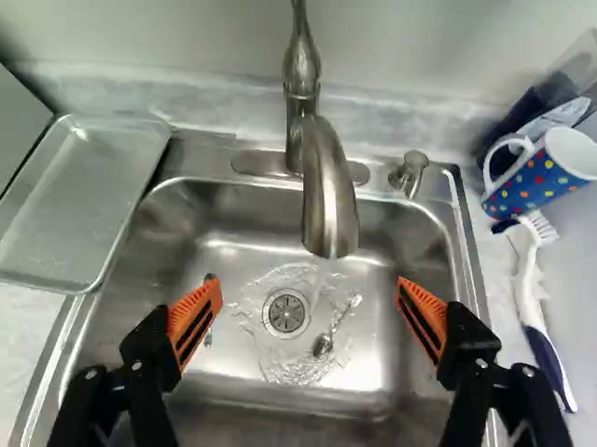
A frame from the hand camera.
[request] If the image is cropped to the columns between its right edge and the dotted blue mug's center, is the faucet's center inside the crop?
[reply] No.
[request] Which side of the drain needs a block so the dotted blue mug can't slide sideways into it, left or right, from the camera's view?
[reply] Right.
[request] If the picture were mirrored top-to-bottom, would the drain then sit nearer the bottom edge than the faucet?
[reply] No.
